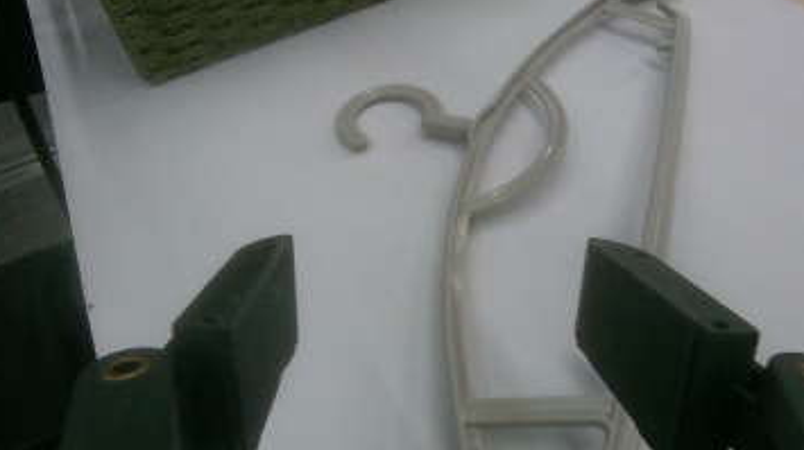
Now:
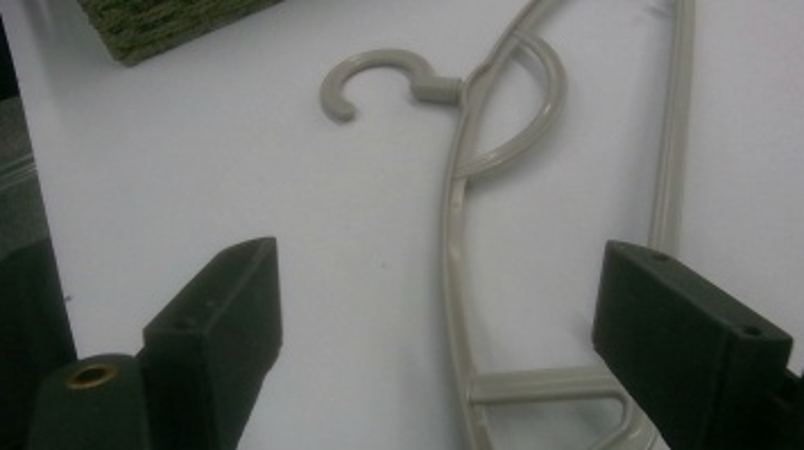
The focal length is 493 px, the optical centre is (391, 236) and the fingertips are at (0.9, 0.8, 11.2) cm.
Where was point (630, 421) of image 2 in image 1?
[612, 448]
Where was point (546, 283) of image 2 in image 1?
[541, 316]
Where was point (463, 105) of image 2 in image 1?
[470, 142]
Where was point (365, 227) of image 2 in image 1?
[374, 254]
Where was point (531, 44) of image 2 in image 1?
[535, 88]
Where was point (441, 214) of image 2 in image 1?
[446, 246]
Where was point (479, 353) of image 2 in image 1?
[476, 379]
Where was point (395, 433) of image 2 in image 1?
out of view
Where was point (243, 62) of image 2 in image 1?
[263, 88]
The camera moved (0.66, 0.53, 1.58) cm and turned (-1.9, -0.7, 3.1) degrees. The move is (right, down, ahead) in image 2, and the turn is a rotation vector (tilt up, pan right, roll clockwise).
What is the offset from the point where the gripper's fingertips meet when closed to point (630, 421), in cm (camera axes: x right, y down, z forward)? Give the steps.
Same point in image 1: (612, 448)
Lens distortion: small
Without the rotation = (612, 448) rotated by (1.9, 0.7, -3.1) degrees = (627, 418)
Parallax in x = 627 - 630 = -3 px, too small to triangulate
Depth by eye ≈ 15.8 cm
Right of the camera = (x - centre x) * depth / focal length = (630 - 391) * 15.8 / 493 = 7.7 cm
Down from the camera = (y - centre y) * depth / focal length = (421 - 236) * 15.8 / 493 = 5.9 cm
From the fingertips = (right, down, depth) - fingertips = (7.7, 5.9, 15.8) - (0.9, 0.8, 11.2) = (6.8, 5.1, 4.6) cm
Would the fingertips close on that exact spot? no
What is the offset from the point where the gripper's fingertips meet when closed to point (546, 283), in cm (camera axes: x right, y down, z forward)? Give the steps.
Same point in image 1: (541, 316)
Lens distortion: small
Without the rotation = (541, 316) rotated by (1.9, 0.7, -3.1) degrees = (551, 291)
Parallax in y = 291 - 283 = 8 px, too small to triangulate
Depth by eye ≈ 19.9 cm
Right of the camera = (x - centre x) * depth / focal length = (546 - 391) * 19.9 / 493 = 6.3 cm
Down from the camera = (y - centre y) * depth / focal length = (283 - 236) * 19.9 / 493 = 1.9 cm
From the fingertips = (right, down, depth) - fingertips = (6.3, 1.9, 19.9) - (0.9, 0.8, 11.2) = (5.4, 1.1, 8.7) cm
Would the fingertips close on that exact spot? no
